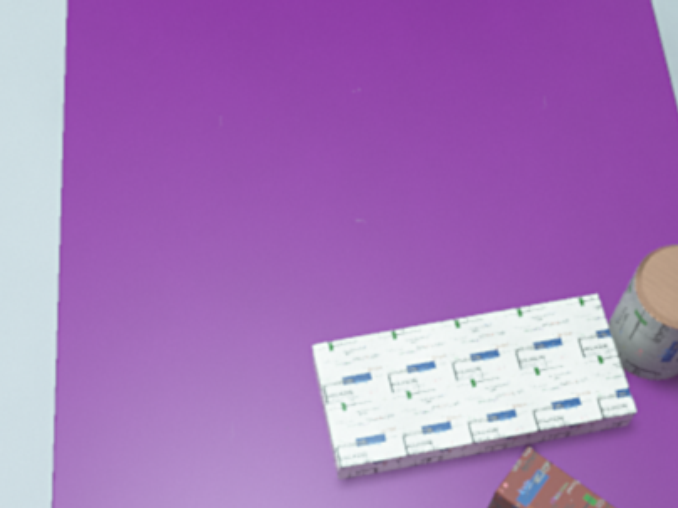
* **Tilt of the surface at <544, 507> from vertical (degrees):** 90
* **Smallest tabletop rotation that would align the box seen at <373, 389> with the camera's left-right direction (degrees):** 12
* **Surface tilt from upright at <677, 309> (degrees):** 90
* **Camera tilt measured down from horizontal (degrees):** 62
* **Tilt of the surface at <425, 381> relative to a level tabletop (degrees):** 0
